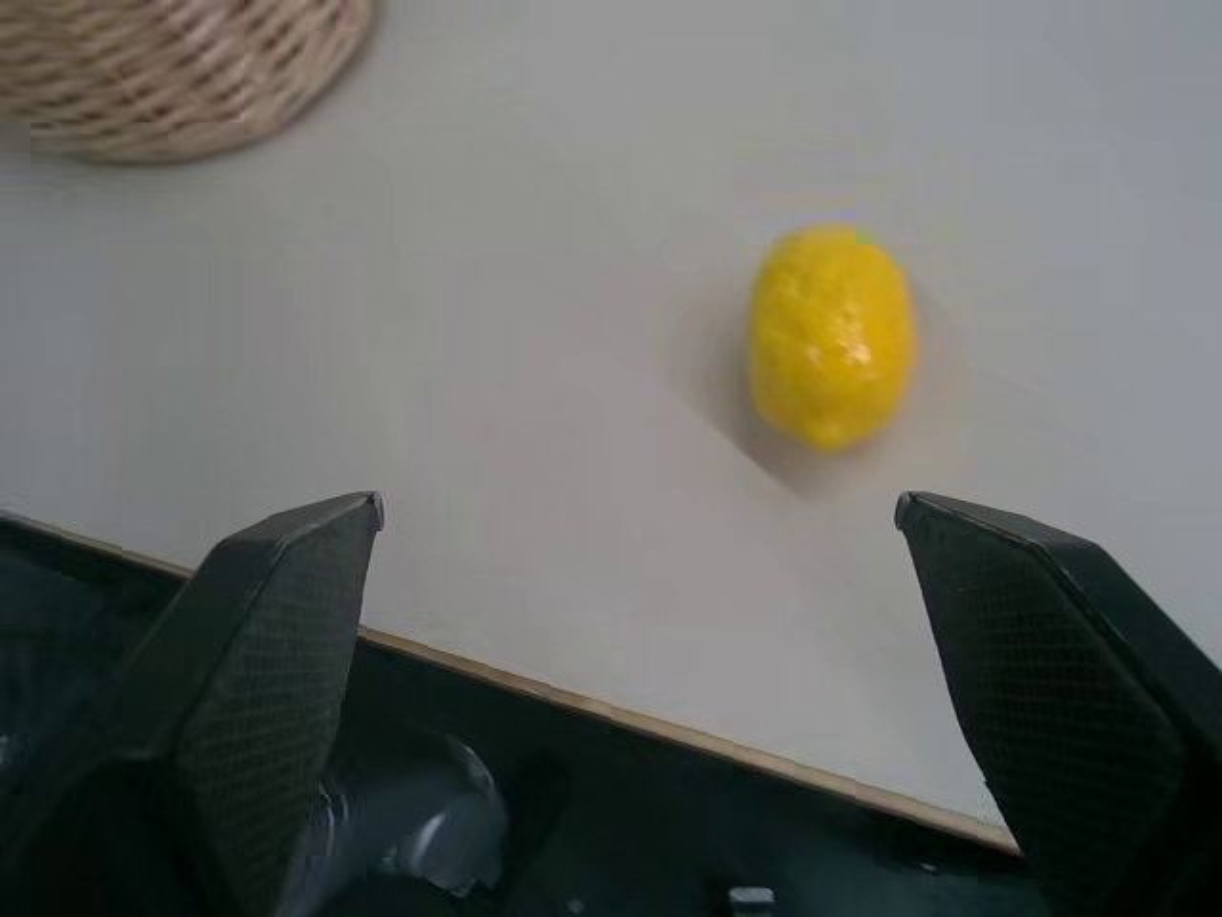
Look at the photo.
Determine whether the lemon is narrower than 0.9 inches.
A) Yes
B) No
B)
Guess the length of the lemon.
A) 2.8 inches
B) 1.3 inches
A)
